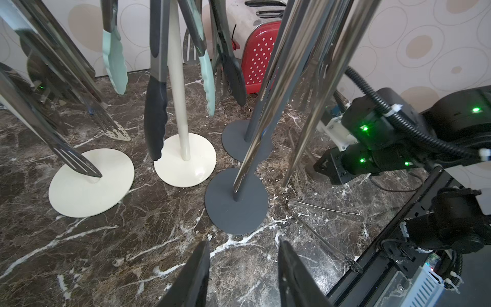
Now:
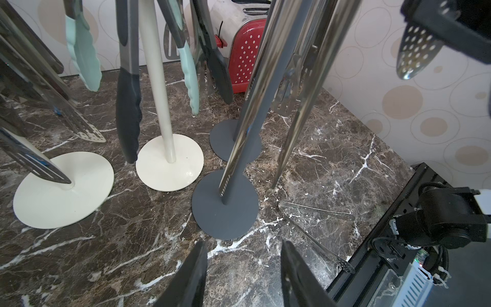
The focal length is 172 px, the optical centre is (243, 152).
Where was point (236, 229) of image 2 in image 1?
[246, 225]
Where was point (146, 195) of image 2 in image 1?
[163, 190]
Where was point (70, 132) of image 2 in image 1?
[95, 131]
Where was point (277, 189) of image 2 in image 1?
[286, 189]
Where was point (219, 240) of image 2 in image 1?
[230, 235]
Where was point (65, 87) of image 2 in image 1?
[98, 91]
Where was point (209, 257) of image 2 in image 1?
[221, 250]
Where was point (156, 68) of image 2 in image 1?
[177, 73]
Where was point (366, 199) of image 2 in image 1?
[376, 201]
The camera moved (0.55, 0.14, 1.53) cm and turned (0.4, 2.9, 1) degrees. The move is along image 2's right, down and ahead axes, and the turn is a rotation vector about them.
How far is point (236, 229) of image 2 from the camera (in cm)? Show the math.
Same point in image 1: (246, 225)
Lens distortion: small, but non-square pixels can throw off triangulation
Depth by eye ~ 33.4 cm
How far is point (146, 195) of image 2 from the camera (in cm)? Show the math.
Same point in image 1: (163, 190)
Lens distortion: small
Corrected for the turn = (163, 190) rotated by (-0.4, -2.9, -1) degrees = (153, 194)
Disparity in x = 153 - 146 = 7 px, too small to triangulate
Depth by eye ~ 33.6 cm
